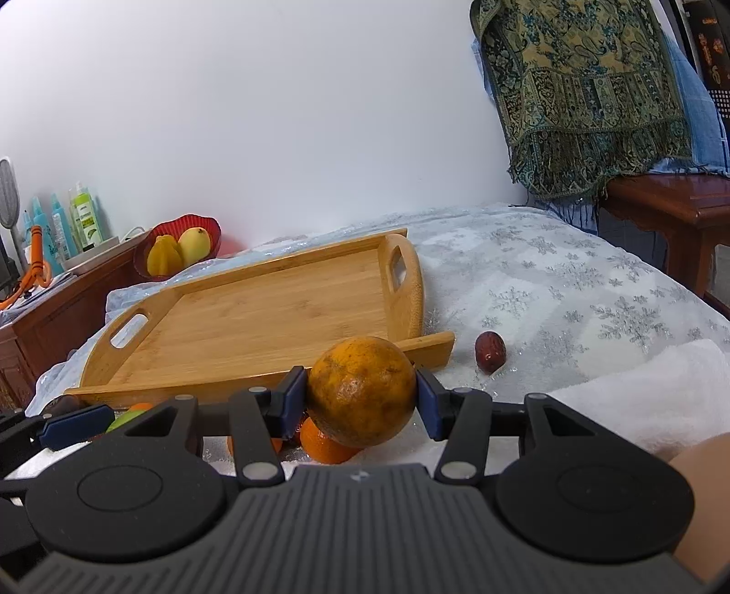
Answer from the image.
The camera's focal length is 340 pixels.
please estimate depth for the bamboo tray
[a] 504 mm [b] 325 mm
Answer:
[b] 325 mm
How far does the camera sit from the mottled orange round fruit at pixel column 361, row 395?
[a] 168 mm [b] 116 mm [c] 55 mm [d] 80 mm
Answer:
[b] 116 mm
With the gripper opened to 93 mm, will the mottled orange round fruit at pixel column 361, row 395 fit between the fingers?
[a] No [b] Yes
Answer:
[b] Yes
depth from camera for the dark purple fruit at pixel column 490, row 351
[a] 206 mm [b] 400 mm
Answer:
[a] 206 mm
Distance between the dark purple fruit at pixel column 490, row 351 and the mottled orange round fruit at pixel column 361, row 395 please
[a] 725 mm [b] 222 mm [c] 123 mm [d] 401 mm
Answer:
[c] 123 mm
